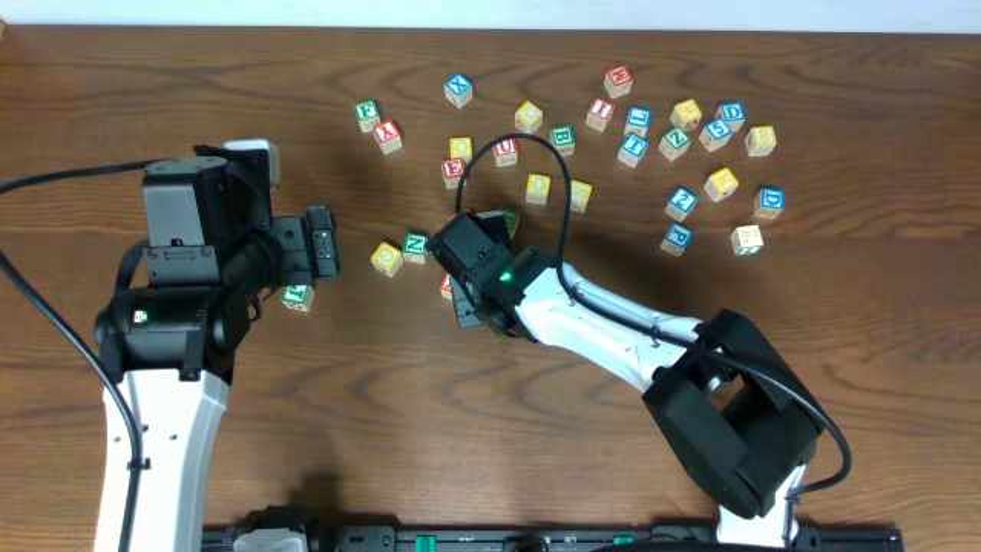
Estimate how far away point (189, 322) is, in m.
0.454
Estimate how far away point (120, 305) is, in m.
0.459
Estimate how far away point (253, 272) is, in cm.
56.4
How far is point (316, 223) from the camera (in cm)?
64.0
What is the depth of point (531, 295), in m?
0.622
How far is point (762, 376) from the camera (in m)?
0.484
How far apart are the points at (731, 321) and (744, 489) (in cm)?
11.5
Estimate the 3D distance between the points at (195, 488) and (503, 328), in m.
0.303
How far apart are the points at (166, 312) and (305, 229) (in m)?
0.182
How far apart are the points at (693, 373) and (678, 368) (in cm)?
1.9
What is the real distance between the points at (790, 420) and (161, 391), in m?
0.420
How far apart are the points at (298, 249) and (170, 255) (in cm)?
13.8
